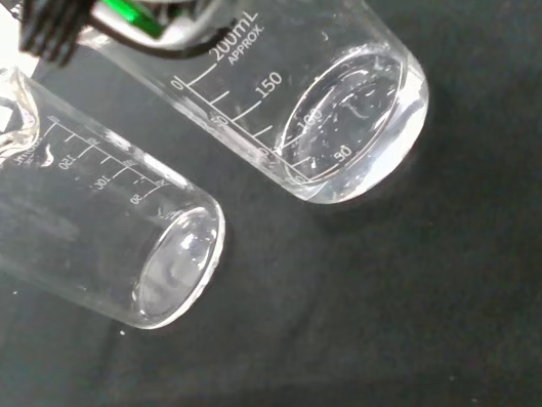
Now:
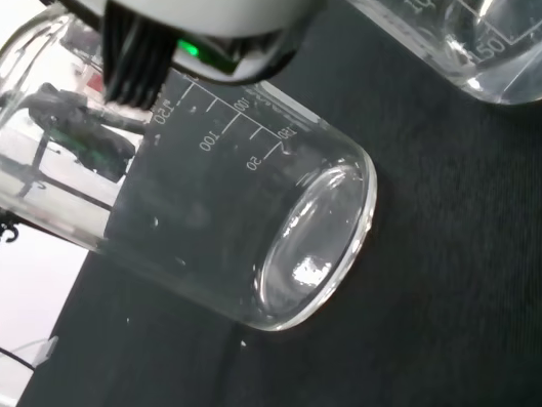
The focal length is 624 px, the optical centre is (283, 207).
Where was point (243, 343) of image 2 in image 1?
[122, 333]
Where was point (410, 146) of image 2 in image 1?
[248, 207]
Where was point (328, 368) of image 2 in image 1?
[184, 359]
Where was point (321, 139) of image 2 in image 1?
[187, 192]
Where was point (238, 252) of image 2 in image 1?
[122, 272]
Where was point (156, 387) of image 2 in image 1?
[46, 358]
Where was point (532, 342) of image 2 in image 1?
[297, 357]
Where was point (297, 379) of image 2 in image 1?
[163, 364]
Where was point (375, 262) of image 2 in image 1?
[219, 290]
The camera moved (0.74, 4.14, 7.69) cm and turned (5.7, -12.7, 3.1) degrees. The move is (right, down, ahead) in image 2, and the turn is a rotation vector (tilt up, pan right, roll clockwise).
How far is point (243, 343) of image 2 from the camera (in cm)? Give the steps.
Same point in image 1: (122, 333)
Lens distortion: small
Corrected for the turn = (122, 333) rotated by (-5.7, 12.7, -3.1) degrees = (270, 399)
Disparity in y = 399 - 343 = 56 px
Pixels from centre = 399 - 207 = 192 px
Depth = (focal length * move down - pixels from centre * move ahead) / disparity = (624 * 4.14 - 192 * 7.69) / 56 = (2583.36 - 1476.48) / 56 = 1106.88 / 56 = 19.8 cm
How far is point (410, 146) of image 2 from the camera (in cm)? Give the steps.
Same point in image 1: (248, 207)
Lens distortion: small
Corrected for the turn = (248, 207) rotated by (-5.7, 12.7, -3.1) degrees = (389, 268)
Disparity in y = 268 - 146 = 122 px
Pixels from centre = 268 - 207 = 61 px
Depth = (focal length * move down - pixels from centre * move ahead) / disparity = (624 * 4.14 - 61 * 7.69) / 122 = (2583.36 - 469.09) / 122 = 2114.27 / 122 = 17.3 cm
